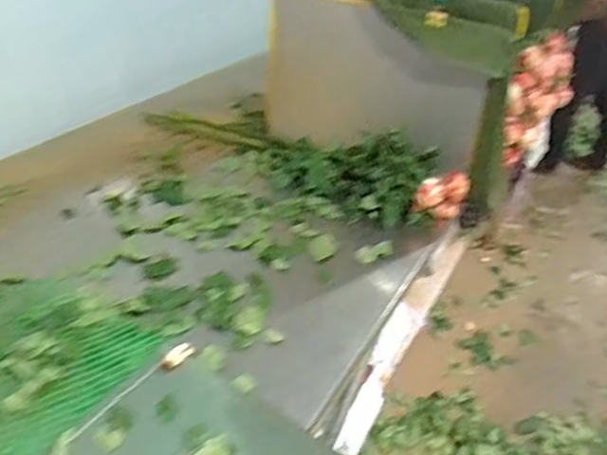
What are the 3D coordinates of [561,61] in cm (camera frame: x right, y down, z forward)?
(64.5, -41.7, 151.4)

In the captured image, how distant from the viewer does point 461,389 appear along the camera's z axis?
181.5 centimetres

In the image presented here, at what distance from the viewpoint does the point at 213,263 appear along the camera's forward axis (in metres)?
1.066

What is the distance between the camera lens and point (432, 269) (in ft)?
6.574

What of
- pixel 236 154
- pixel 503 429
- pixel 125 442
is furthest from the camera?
pixel 503 429

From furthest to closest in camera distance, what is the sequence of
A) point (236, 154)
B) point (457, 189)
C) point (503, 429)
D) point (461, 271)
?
point (461, 271)
point (503, 429)
point (236, 154)
point (457, 189)

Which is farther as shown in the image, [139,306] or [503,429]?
[503,429]

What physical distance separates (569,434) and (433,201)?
3.089 feet

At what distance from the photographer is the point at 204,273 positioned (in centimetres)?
104.0

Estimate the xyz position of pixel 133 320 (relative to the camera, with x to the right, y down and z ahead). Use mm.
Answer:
(-259, 142, 920)

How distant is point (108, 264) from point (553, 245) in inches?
72.82

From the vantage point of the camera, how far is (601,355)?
6.451 feet

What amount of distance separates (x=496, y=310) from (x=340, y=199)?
3.484 feet

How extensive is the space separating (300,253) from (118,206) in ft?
1.271

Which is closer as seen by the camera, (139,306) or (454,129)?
(139,306)

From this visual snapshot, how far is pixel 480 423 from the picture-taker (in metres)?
1.738

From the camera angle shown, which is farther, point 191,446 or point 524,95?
point 524,95

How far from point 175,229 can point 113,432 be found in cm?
47.8

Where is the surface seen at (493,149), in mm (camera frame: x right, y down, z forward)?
(409, -168, 1301)

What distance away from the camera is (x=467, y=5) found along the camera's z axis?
1.239 m

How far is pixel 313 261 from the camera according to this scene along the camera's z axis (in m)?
1.098

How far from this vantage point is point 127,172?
1.303 meters

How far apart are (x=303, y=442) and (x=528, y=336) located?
144.1 cm
